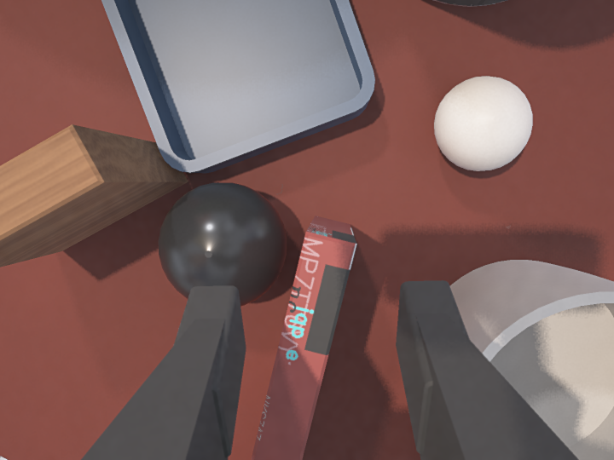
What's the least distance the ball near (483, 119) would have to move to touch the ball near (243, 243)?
5.5 cm
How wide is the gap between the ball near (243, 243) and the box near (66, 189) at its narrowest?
0.6 cm
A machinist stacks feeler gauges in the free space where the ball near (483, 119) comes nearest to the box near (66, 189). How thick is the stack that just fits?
8.4 cm
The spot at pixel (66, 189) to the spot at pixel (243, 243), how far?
4.8 cm
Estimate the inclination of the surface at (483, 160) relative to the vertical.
35°
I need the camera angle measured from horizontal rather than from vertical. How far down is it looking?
84°
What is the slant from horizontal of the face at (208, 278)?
23°
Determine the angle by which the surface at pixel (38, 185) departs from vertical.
90°
